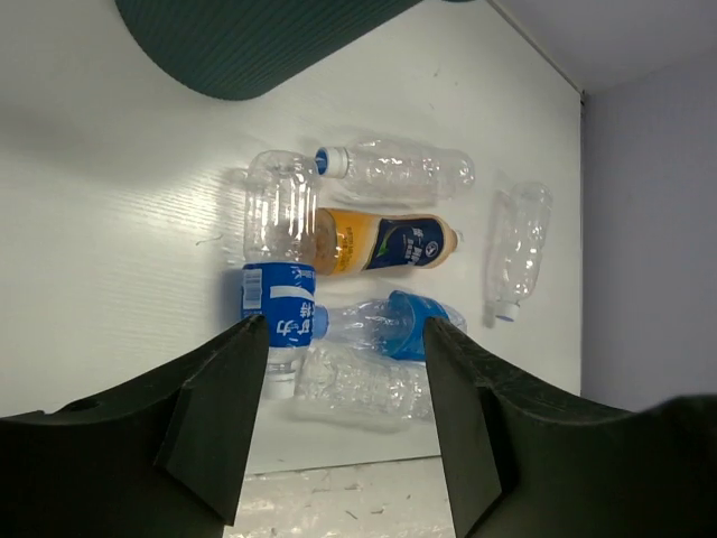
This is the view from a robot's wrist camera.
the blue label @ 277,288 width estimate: 5.8 cm.
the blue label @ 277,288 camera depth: 35.0 cm.
